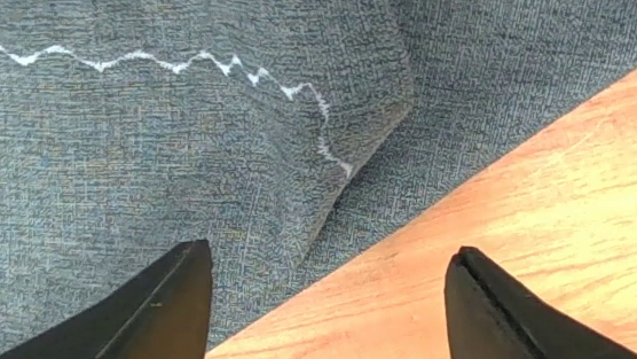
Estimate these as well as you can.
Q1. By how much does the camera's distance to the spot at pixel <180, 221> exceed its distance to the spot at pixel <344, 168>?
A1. 3.6 cm

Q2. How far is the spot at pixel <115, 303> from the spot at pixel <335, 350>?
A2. 13.6 cm

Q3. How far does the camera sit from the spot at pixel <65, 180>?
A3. 22.9 cm

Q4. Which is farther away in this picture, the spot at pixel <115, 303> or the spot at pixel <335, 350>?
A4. The spot at pixel <335, 350>

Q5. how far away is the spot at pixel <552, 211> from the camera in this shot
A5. 21.3 cm

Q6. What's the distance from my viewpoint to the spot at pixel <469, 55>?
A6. 20.2 cm

